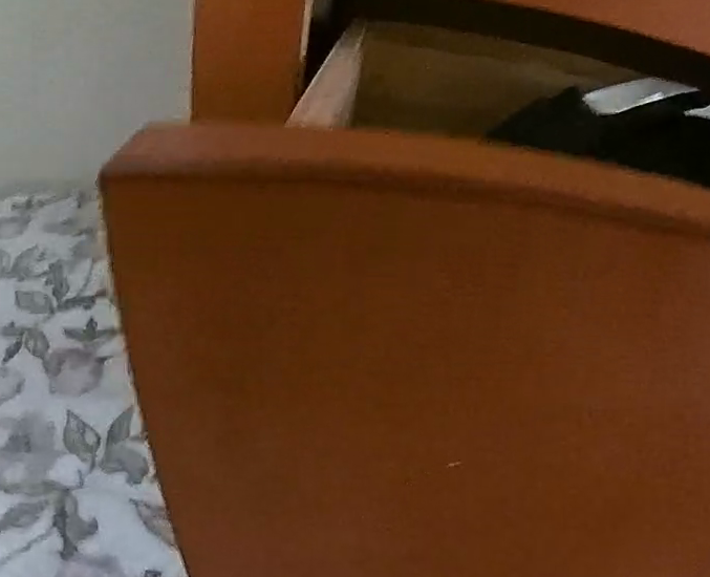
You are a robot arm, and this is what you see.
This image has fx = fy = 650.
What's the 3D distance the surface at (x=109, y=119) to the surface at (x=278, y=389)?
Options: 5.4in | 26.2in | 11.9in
26.2in

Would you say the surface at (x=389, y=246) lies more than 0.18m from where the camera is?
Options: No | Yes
No

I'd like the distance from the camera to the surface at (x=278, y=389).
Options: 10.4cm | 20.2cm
10.4cm

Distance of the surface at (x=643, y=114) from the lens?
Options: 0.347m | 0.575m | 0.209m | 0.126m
0.209m

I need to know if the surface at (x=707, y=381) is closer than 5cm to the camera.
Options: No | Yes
No

